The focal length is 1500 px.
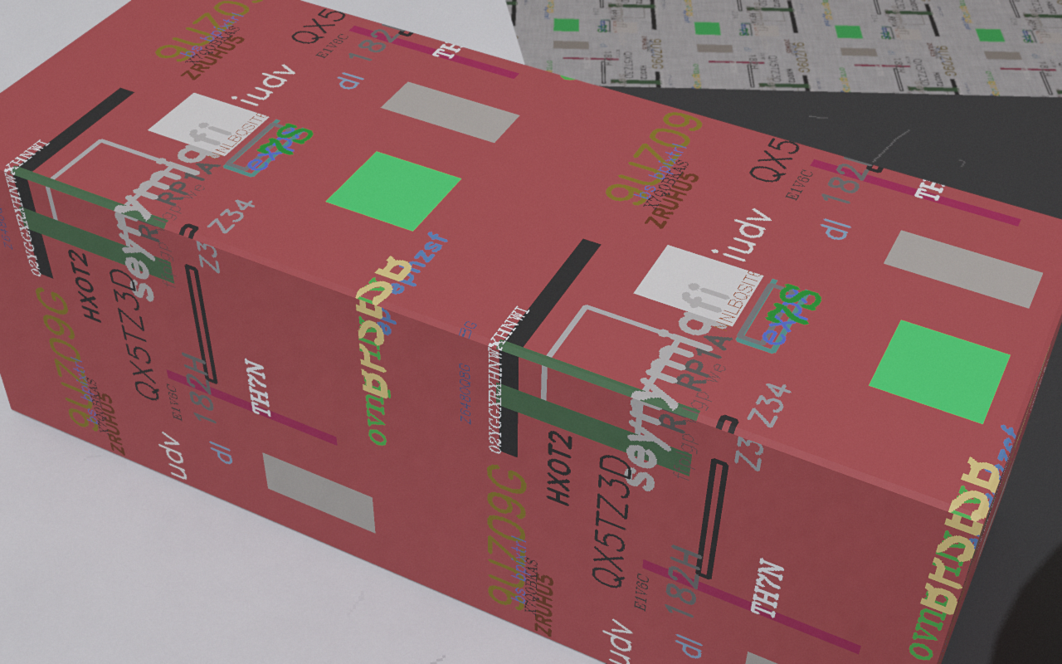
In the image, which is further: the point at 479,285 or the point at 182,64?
the point at 182,64

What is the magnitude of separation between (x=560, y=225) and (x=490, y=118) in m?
0.034

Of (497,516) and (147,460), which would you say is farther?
(147,460)

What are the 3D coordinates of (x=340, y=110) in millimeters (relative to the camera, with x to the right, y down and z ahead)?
(-35, -41, 277)

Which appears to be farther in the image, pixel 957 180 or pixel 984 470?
pixel 957 180

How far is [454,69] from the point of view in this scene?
0.944ft

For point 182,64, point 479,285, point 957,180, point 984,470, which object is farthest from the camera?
point 957,180

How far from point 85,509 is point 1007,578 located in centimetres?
18.0

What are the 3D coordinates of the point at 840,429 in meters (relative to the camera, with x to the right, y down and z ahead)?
(0.045, 0.014, 0.218)

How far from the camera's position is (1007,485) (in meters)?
0.307

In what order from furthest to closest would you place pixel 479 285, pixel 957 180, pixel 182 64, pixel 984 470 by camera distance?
1. pixel 957 180
2. pixel 182 64
3. pixel 479 285
4. pixel 984 470

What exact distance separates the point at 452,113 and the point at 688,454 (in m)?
0.087

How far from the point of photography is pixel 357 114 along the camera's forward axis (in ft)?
0.904

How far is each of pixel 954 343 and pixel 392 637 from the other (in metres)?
0.113

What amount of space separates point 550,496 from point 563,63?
71.83 inches

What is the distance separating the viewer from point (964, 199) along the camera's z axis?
259mm

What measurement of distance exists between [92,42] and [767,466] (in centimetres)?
16.1

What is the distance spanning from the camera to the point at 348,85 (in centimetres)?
28.3

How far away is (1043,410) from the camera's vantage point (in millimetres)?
323

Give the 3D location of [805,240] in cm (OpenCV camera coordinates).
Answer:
(4.6, -1.5, 25.0)

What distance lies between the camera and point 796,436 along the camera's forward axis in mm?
217

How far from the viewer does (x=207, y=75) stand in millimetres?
285

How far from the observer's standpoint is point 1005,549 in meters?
0.294
